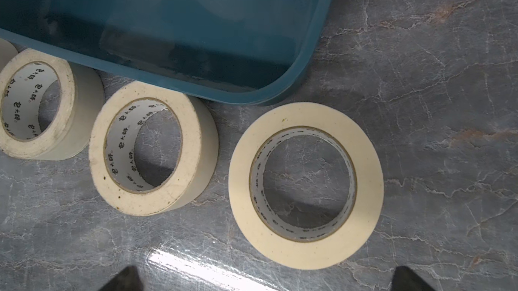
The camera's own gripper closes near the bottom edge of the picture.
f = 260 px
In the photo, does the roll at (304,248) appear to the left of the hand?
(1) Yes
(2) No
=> 2
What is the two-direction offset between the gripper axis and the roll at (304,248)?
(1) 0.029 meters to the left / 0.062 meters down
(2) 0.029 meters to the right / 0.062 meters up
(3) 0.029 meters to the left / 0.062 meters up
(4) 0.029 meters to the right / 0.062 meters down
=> 4
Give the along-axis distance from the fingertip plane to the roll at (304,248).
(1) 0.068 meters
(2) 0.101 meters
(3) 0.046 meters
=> 1
